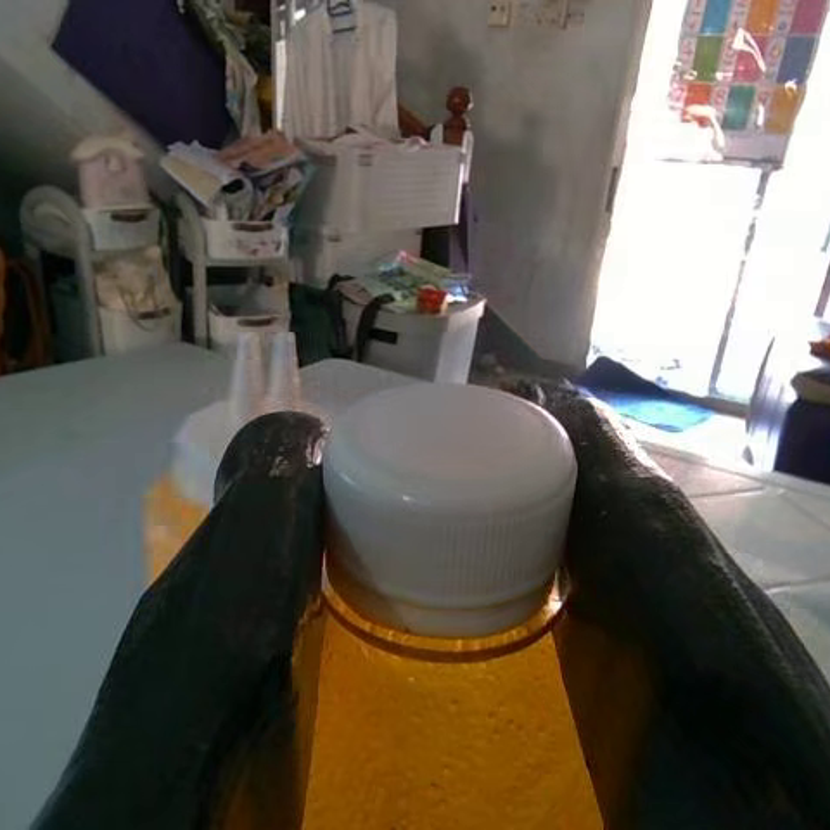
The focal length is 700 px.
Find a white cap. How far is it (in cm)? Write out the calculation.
Pixel: (450, 479)
Edges: (329, 510), (569, 510)
Apparent span = 569 − 329 = 240 px
Actual span ≈ 2.5 cm
Depth = focal length × actual span / apparent span = 700 × 2.5 / 240 = 7.3 cm
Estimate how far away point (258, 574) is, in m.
0.06
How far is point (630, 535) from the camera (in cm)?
6.8
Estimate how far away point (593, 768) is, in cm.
7.6
